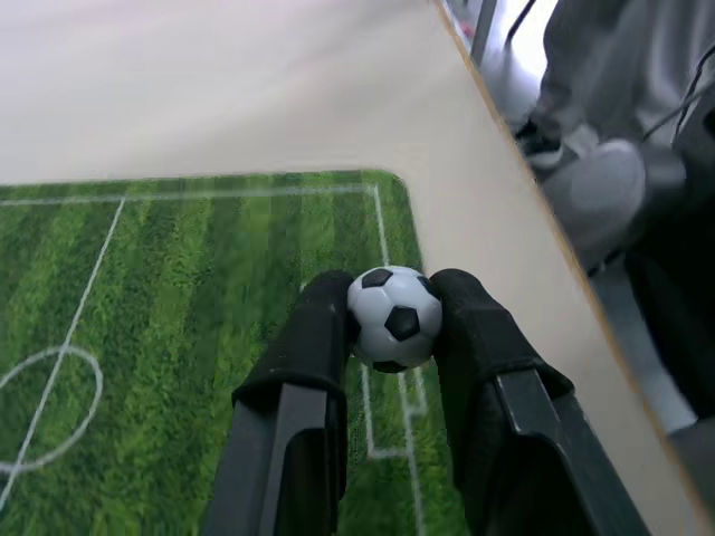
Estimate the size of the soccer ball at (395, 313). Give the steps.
Real size ≈ 2.2 cm
Edge pixels: (390, 266), (402, 370)
Size in the image = √((402 − 390)² + (370 − 266)²) = 105 px
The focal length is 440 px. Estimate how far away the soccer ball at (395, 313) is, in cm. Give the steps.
Depth = focal length × real size / size in the image = 440 × 2.2 / 105 = 9.2 cm
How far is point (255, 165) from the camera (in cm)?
20.5
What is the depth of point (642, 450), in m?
0.120
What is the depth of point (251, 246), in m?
0.171
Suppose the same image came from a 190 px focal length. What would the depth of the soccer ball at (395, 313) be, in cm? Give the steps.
Depth = focal length × real size / size in the image = 190 × 2.2 / 105 = 4.0 cm
